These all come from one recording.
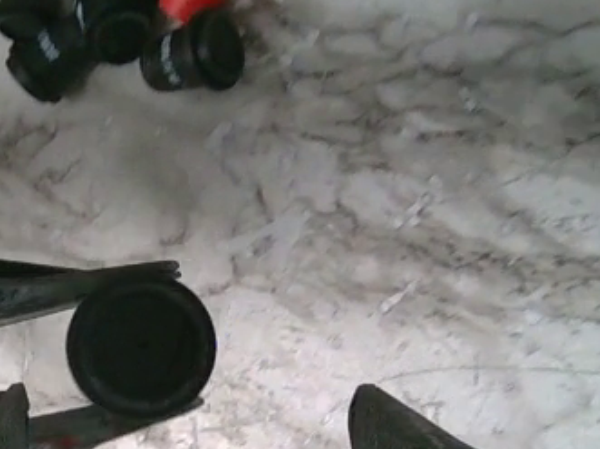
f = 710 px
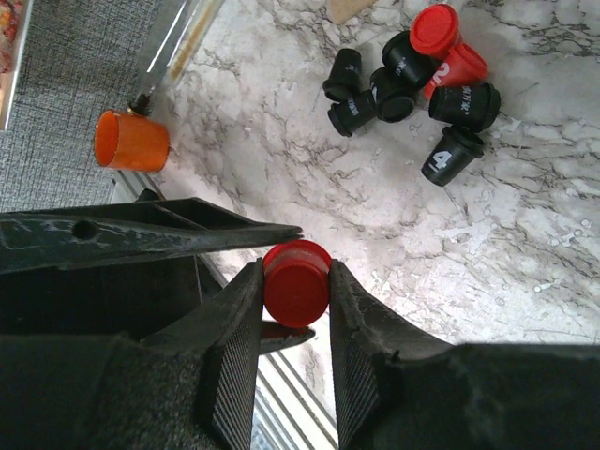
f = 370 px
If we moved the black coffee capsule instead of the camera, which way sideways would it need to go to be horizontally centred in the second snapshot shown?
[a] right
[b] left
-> b
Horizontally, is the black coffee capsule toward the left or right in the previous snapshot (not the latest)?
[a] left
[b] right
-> a
